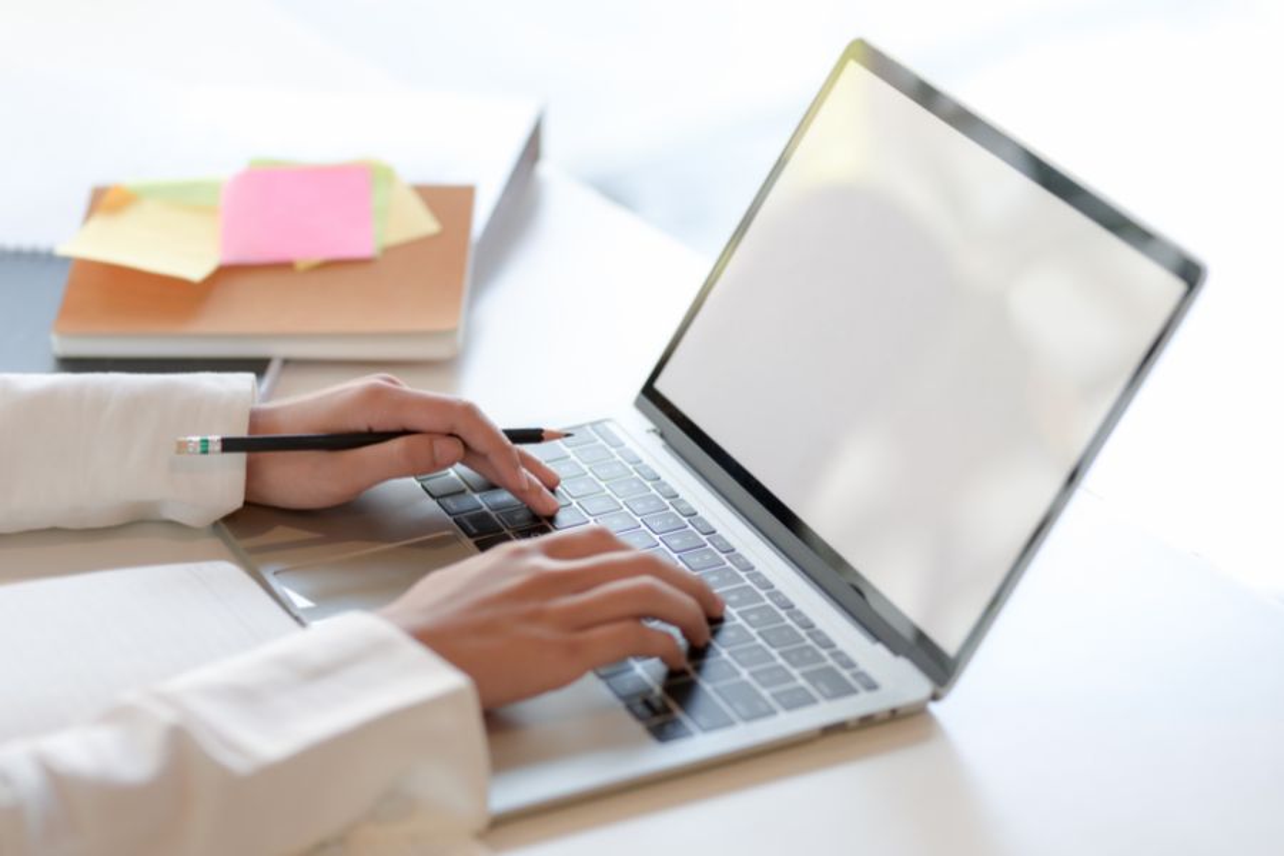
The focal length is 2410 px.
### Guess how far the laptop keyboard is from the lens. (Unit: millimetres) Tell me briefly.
1046 mm.

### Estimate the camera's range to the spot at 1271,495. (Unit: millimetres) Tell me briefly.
1607 mm or so.

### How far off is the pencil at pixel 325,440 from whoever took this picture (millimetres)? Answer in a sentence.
It's 1057 mm away.

